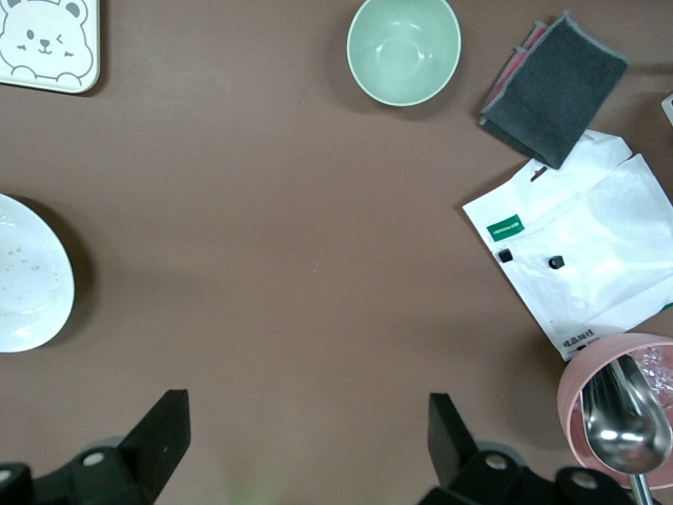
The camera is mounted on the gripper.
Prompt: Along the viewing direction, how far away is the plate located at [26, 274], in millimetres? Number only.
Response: 557

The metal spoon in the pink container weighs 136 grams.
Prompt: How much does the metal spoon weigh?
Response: The metal spoon weighs 136 grams.

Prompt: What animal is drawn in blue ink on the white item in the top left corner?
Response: The bear there is drawn in grey lines, not blue.

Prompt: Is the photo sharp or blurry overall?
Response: Fairly sharp, slightly soft

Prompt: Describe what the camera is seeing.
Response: The camera looks down at a brown surface with household items around its edges, including a green bowl, a white dish, a folded dark cloth, a white packet and a pink container with a metal spoon in it. A white item with a bear drawing is in the top left corner. Two black gripper fingers reach in from the bottom.

